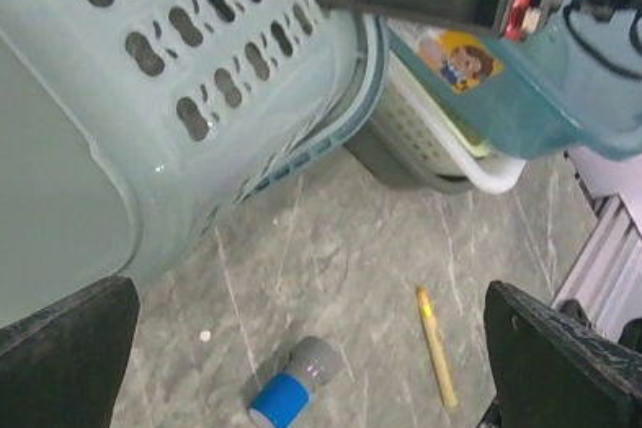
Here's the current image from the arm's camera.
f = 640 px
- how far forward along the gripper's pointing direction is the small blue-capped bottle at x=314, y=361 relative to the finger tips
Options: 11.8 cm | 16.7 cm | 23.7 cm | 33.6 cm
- 11.8 cm
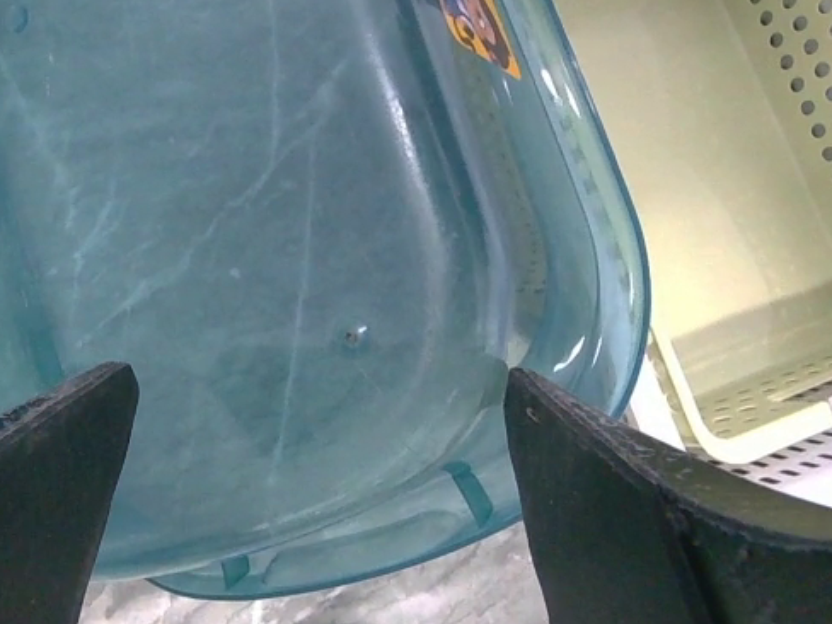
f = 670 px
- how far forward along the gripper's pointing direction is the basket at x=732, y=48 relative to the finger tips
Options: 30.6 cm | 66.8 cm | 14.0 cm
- 30.6 cm
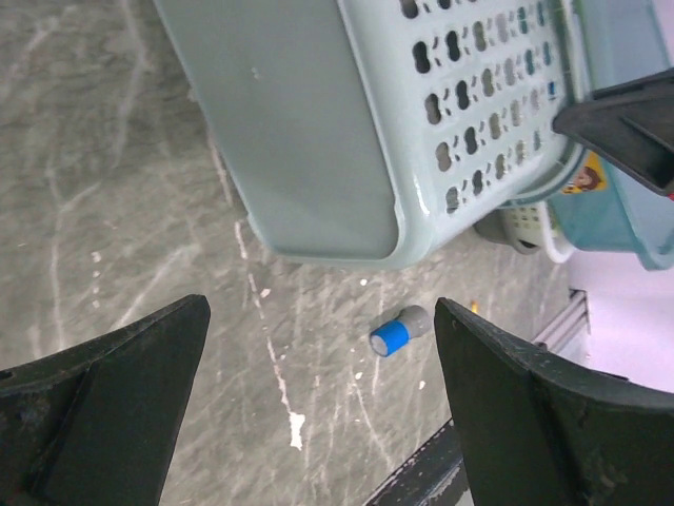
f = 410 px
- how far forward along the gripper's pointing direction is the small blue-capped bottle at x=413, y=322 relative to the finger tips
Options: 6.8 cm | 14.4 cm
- 14.4 cm
